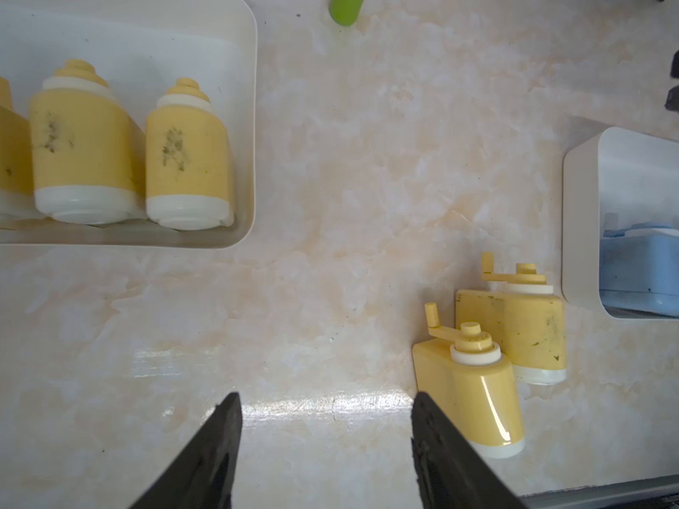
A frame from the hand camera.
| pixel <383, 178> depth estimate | 28.1cm |
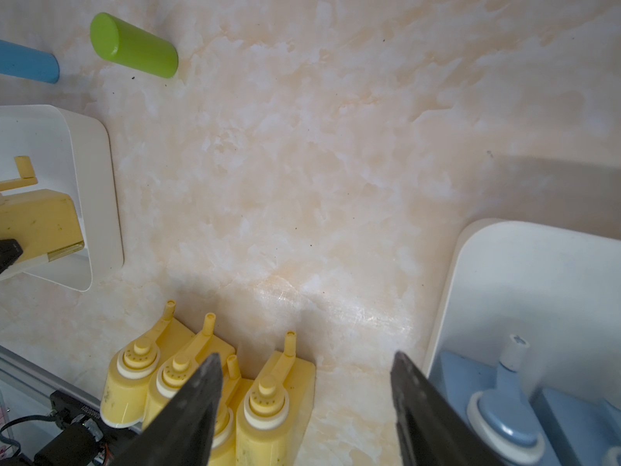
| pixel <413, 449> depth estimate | 8.2cm |
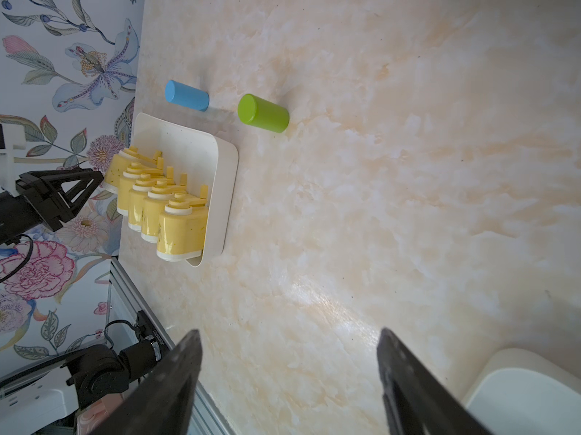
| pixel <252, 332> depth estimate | 35.6cm |
